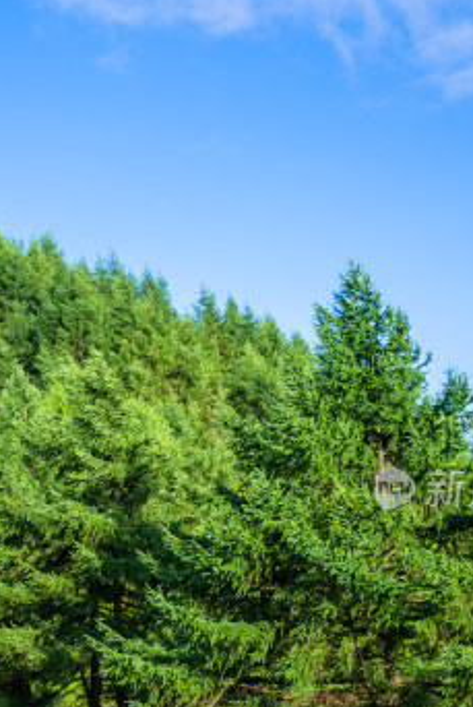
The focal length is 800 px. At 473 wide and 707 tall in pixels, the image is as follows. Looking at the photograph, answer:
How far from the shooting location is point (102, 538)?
27.6 meters

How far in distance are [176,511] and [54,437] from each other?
6517 mm

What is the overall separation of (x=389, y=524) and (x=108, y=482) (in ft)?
40.0

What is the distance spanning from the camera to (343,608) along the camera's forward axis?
19906 millimetres

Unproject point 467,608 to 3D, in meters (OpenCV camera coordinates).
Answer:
(5.70, 6.39, 19.58)

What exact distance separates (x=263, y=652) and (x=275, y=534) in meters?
3.08

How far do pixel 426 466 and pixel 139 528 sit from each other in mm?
10895

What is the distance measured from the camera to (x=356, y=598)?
63.3ft

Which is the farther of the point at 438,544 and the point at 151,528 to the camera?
the point at 151,528

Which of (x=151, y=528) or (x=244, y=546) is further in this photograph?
(x=151, y=528)

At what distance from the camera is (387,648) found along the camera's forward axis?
20.3m

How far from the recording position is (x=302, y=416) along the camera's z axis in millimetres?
22603

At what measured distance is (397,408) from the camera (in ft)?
73.5

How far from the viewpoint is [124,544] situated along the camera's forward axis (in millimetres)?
27428

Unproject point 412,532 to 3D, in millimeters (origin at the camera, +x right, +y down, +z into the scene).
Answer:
(4670, 4894, 21387)

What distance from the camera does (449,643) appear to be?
19.1 m

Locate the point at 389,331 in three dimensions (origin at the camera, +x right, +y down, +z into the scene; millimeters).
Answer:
(4272, -417, 23664)

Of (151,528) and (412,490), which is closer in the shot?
(412,490)

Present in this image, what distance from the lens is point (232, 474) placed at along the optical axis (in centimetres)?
2331

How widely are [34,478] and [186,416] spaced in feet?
105

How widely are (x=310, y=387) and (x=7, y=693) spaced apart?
18.8 m
